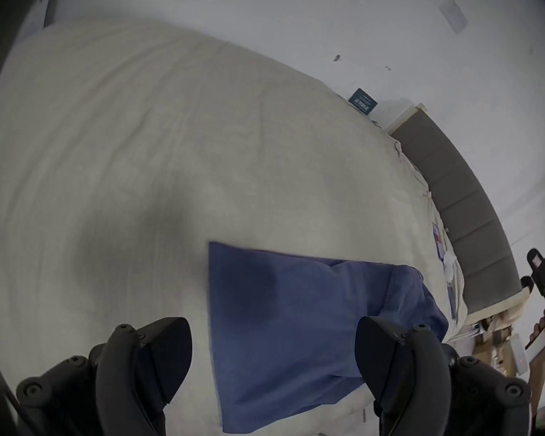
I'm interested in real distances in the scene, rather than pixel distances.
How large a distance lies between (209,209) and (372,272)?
0.270 meters

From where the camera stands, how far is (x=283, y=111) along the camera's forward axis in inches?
16.72

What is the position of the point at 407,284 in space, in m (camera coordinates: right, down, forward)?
(0.238, 0.115, 0.289)

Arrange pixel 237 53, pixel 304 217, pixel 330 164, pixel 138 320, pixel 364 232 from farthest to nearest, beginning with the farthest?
pixel 237 53
pixel 330 164
pixel 364 232
pixel 304 217
pixel 138 320

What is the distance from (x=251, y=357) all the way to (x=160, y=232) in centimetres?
14.6

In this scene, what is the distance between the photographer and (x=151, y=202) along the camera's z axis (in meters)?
0.183

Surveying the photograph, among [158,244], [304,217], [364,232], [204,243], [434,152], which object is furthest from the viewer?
[434,152]

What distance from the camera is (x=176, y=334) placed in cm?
8.1

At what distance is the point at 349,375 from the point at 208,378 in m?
0.162

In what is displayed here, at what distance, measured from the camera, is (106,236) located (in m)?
0.144

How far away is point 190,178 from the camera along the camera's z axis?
0.221 m

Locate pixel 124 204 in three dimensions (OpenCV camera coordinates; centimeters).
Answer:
(-14.7, -1.5, 16.6)

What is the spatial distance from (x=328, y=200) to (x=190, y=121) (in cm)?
25.9

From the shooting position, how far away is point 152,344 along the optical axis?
0.059 meters

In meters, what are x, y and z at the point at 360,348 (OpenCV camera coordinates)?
(0.048, 0.071, 0.088)

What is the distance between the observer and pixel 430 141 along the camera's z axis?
835 millimetres

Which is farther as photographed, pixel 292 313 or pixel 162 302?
pixel 292 313

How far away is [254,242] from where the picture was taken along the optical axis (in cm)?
22.5

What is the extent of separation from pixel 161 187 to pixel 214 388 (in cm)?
20.6

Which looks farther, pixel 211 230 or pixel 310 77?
pixel 310 77

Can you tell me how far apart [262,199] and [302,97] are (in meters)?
0.471

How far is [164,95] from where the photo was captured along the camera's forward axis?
0.860 feet

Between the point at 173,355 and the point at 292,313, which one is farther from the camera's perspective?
the point at 292,313
